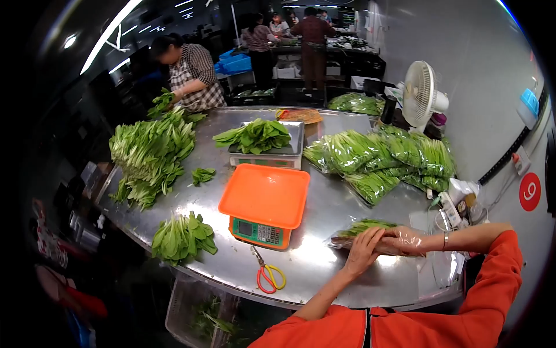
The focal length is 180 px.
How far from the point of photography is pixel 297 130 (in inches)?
33.64

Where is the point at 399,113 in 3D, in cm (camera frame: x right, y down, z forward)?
(70.8, -38.6, 92.9)

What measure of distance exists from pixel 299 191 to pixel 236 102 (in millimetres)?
1916

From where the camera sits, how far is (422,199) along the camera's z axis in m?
0.73

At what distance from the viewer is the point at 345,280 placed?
0.40m

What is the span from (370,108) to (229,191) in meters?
1.10

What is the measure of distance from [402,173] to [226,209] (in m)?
0.77

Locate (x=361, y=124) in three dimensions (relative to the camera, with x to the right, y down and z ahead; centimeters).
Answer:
(45.4, -30.7, 101.4)

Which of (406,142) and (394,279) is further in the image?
(406,142)

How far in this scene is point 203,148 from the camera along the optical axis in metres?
1.03

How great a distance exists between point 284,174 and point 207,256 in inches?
17.95

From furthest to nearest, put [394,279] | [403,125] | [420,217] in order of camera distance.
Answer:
1. [403,125]
2. [420,217]
3. [394,279]

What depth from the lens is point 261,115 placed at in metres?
1.17

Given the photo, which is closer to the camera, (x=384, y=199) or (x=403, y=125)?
(x=384, y=199)

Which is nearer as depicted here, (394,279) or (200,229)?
(394,279)

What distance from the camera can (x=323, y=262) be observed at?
1.892 ft

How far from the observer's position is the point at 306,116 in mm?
1079

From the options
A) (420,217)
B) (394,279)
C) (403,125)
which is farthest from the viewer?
(403,125)

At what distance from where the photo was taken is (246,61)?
2.46 m

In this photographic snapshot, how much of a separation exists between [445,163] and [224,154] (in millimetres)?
1153

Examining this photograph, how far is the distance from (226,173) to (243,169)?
8.42 inches

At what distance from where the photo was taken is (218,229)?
2.257 ft

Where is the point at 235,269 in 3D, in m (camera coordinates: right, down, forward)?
(-0.195, 0.357, 0.575)
